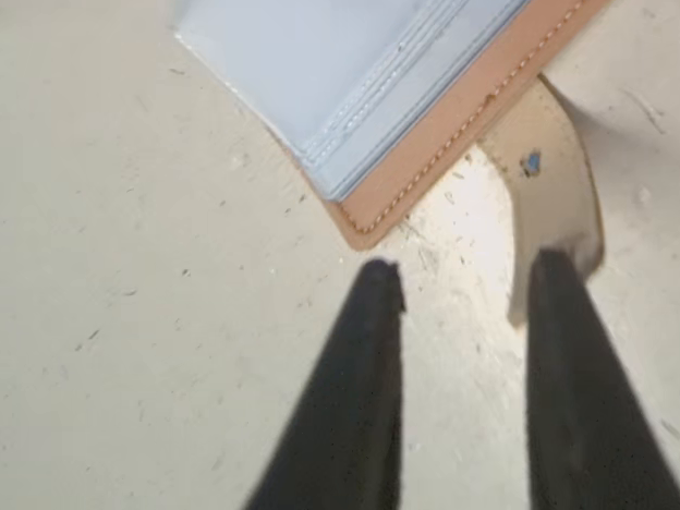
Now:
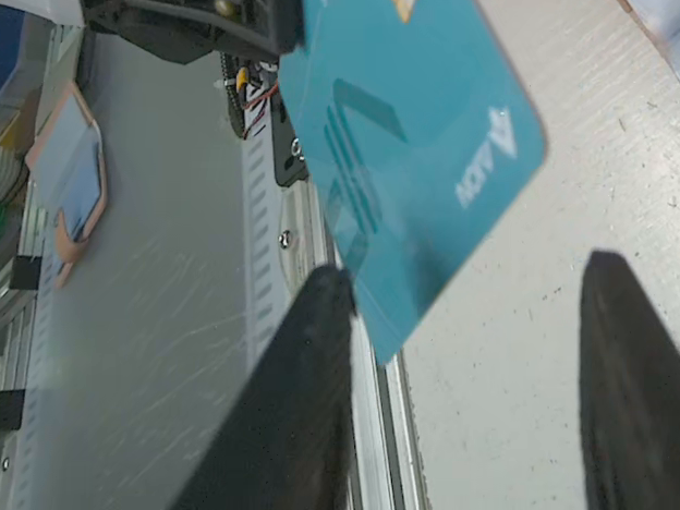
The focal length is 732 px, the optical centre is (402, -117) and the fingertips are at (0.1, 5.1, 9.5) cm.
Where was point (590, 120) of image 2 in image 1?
[99, 102]
